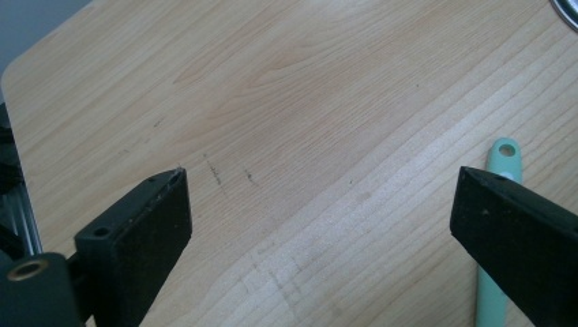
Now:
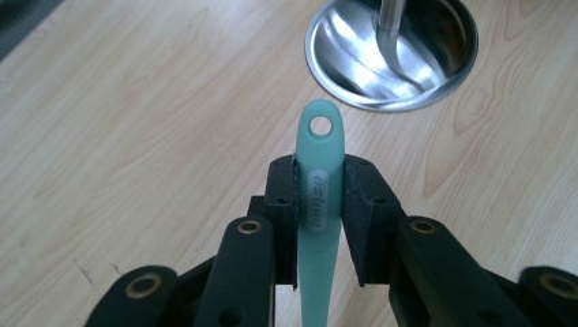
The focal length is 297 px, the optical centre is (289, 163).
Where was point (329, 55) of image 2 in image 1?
out of view
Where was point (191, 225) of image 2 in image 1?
[348, 152]
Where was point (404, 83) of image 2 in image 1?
out of view
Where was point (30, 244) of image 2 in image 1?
[163, 127]
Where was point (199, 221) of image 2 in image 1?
[360, 150]
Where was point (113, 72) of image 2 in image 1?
out of view
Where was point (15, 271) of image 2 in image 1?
[145, 150]
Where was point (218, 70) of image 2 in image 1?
out of view
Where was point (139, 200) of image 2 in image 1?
[288, 110]
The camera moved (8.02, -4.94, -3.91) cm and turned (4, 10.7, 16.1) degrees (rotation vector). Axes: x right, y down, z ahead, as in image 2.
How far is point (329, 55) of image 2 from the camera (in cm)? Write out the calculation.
Match in image 1: out of view, so can't triangulate
Estimated depth ≈ 26.6 cm
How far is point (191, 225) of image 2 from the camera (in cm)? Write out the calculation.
Match in image 1: (348, 152)
Lens distortion: small
Without the rotation = (348, 152) rotated by (-4, -10.7, -16.1) degrees = (290, 165)
Parallax in x = 290 − 191 = 99 px
Pixels from centre = 290 − 289 = 1 px
Depth = (focal length × move right − pixels from centre × move ahead) ÷ parallax = (297 × 8.02 − 1 × (-3.91)) ÷ 99 = (2381.94 − (-3.91)) ÷ 99 = 2385.85 ÷ 99 = 24.1 cm
